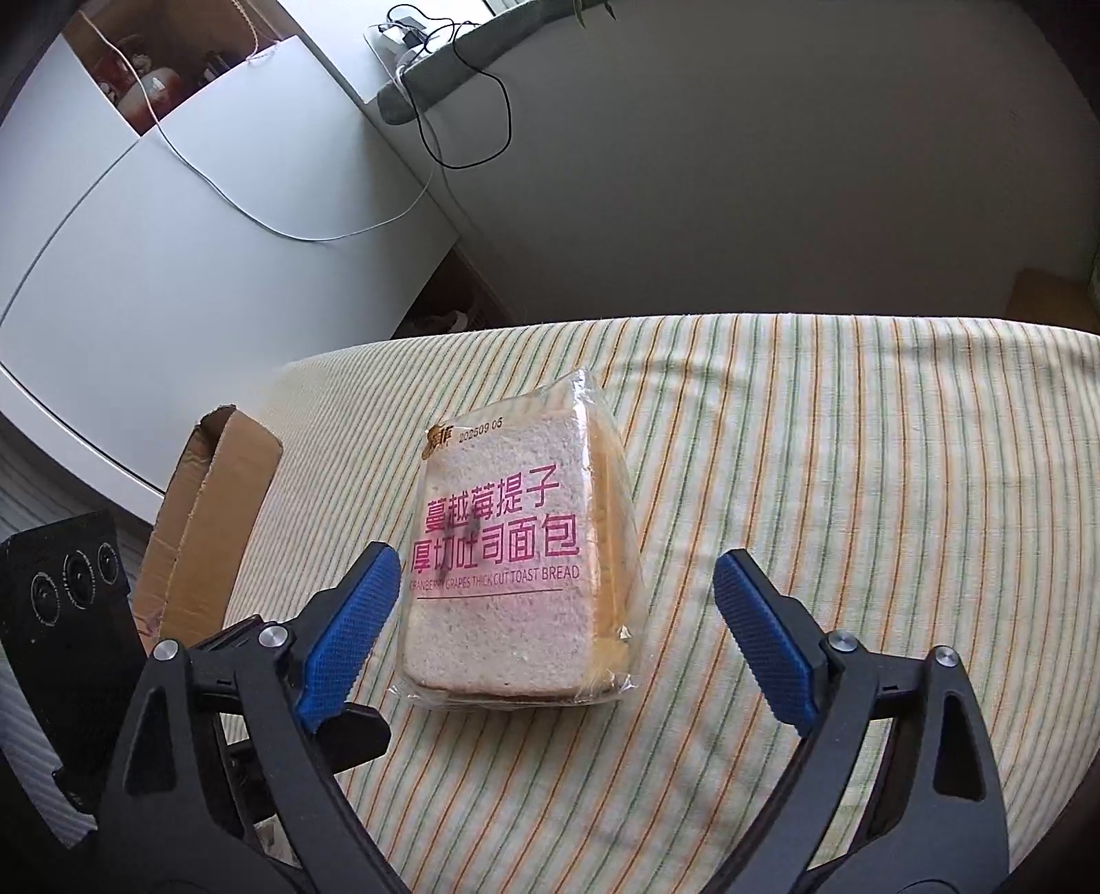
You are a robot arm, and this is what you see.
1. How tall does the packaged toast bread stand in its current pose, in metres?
Approximately 0.043 meters
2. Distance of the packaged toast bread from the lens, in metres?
Approximately 0.117 meters
